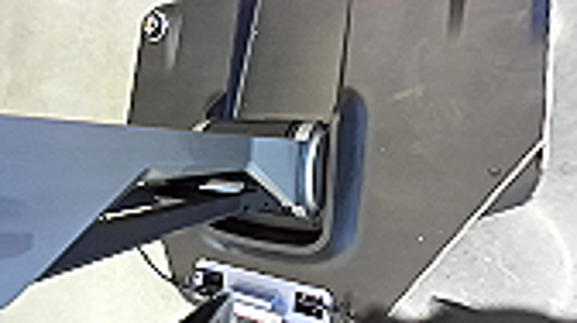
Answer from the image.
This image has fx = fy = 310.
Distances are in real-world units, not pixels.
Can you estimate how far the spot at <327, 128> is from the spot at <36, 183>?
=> 29.4 cm.
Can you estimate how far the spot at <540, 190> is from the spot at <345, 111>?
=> 44.2 cm.
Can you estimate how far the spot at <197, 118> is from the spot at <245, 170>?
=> 28.3 cm.
